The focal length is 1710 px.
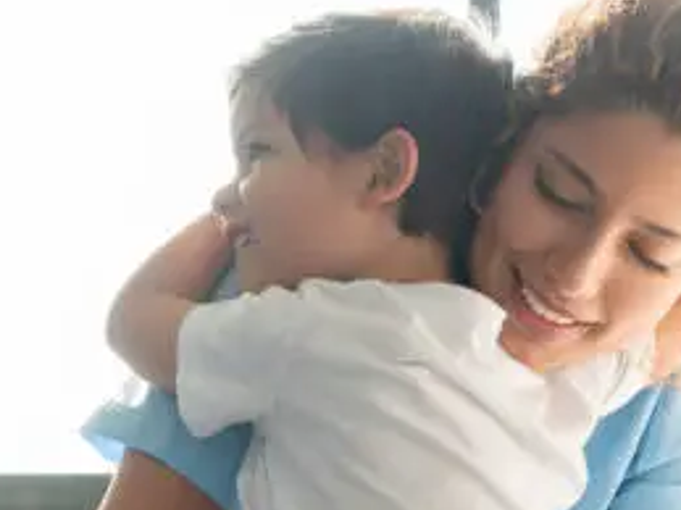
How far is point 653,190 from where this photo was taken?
1.35m

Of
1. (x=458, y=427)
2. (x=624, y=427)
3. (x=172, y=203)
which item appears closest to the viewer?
(x=458, y=427)

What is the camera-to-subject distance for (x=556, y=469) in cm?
131

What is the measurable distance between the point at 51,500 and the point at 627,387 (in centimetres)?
130

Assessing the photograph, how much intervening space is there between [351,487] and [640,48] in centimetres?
43

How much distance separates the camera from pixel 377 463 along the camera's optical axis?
1197mm

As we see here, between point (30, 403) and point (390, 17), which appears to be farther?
point (30, 403)

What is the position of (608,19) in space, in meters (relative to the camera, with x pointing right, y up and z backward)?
(0.22, 0.19, -1.40)

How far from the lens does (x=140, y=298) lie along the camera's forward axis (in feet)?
4.45

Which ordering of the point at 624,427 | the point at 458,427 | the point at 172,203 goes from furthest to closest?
1. the point at 172,203
2. the point at 624,427
3. the point at 458,427

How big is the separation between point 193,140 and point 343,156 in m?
1.34

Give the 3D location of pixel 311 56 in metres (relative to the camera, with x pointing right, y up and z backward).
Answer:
(-0.02, 0.16, -1.35)

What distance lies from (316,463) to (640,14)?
1.53 feet

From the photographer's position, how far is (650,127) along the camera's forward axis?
1.35 meters

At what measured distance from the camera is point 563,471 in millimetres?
1313

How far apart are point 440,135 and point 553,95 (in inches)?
4.1

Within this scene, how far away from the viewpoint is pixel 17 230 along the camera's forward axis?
2.68 metres

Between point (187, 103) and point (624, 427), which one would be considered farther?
point (187, 103)

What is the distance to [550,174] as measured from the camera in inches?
54.0

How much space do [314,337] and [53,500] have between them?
4.63 ft

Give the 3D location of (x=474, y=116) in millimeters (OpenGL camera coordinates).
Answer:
(110, 113, -1401)

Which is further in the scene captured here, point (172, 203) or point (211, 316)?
point (172, 203)

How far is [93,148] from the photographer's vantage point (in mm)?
2678
